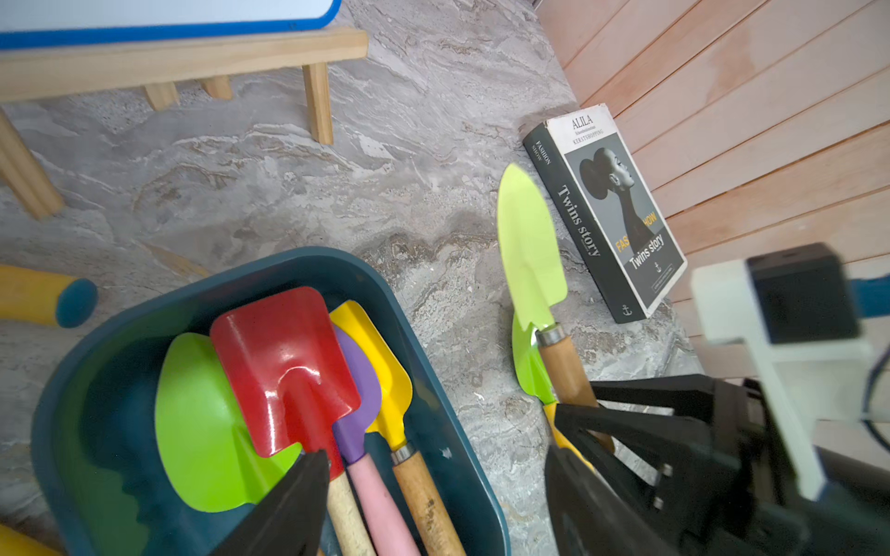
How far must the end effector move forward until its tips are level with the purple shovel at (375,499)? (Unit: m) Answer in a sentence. To be level with the purple shovel at (375,499), the gripper must still advance 0.065 m.
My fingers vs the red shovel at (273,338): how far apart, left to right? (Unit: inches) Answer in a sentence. The lateral offset of the red shovel at (273,338) from the gripper fingertips is 4.0 in to the left.
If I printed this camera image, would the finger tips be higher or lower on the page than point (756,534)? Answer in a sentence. The finger tips are higher in the camera image.
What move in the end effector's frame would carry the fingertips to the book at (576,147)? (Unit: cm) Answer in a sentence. You'd move 18.8 cm to the right, 5.3 cm up and 38.9 cm forward.
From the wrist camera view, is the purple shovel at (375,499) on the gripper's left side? yes
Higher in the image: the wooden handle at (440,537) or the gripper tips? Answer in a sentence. In the image, the gripper tips appear higher than the wooden handle at (440,537).
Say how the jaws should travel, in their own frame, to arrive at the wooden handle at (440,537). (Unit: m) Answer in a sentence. It's 0.002 m to the right, 0.143 m down and 0.050 m forward.
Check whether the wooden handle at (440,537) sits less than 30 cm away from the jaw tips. yes
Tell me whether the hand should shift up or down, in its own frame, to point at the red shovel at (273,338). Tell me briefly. It's down.
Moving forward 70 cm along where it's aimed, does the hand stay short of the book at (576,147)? no
